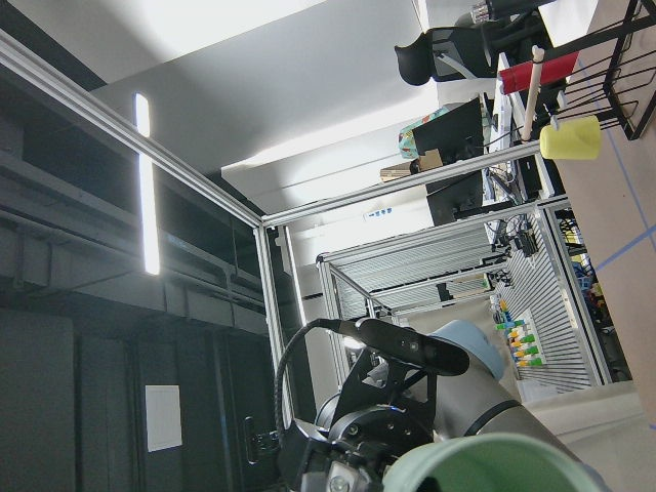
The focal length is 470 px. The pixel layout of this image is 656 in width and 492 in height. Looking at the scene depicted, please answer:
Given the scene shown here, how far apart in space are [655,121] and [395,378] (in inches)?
27.92

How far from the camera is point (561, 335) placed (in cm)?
197.9

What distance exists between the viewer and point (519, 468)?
24.2 cm

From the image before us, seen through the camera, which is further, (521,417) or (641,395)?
(641,395)

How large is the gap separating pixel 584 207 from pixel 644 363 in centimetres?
39.7

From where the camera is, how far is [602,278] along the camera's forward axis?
1.223m

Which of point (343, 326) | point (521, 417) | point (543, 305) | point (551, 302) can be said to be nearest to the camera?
point (343, 326)

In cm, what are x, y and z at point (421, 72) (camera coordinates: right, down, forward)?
(59.2, -108.9, 299.3)

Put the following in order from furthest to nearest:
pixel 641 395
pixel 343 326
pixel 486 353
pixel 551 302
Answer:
pixel 551 302 → pixel 641 395 → pixel 486 353 → pixel 343 326

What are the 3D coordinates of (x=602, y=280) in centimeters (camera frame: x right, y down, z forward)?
(71.1, 9.4, 122.5)

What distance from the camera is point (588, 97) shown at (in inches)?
39.52

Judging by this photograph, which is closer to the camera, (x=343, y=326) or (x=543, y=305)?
(x=343, y=326)

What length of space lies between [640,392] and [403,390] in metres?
1.103

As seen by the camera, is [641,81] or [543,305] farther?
[543,305]

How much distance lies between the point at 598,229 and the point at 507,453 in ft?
3.577

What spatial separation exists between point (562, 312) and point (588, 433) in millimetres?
530

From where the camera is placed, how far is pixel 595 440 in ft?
4.711

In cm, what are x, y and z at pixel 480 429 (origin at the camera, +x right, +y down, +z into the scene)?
(12.4, 15.2, 38.7)

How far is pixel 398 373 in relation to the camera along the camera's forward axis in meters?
0.350

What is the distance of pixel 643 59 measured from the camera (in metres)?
0.752

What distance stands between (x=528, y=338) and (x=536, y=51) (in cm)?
219.0

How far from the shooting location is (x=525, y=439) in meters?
0.233

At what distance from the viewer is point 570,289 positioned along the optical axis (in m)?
1.759
